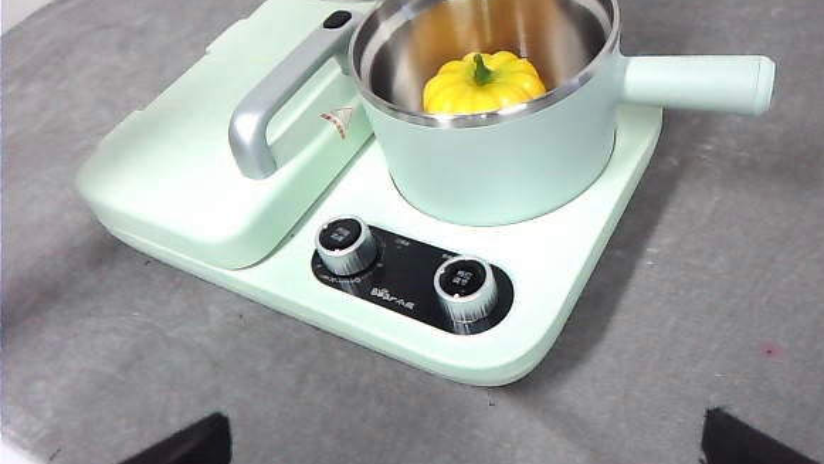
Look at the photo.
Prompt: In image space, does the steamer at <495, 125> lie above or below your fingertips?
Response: The steamer at <495, 125> appears above the fingertips in the 2D image.

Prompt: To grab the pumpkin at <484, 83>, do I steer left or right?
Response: The pumpkin at <484, 83> lies to the gripper's right.

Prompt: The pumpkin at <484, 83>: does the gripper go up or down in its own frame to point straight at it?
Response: In the gripper's frame, pointing straight at the pumpkin at <484, 83> requires the gripper to move up.

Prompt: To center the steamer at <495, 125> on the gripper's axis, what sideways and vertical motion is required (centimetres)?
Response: The sideways and vertical offset from the gripper's axis to the steamer at <495, 125> is 1.5 centimetres to the right and 2.6 centimetres up.

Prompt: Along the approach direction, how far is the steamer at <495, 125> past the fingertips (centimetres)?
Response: In the gripper's forward direction, the gap from the tips to the steamer at <495, 125> measures 23.5 centimetres.

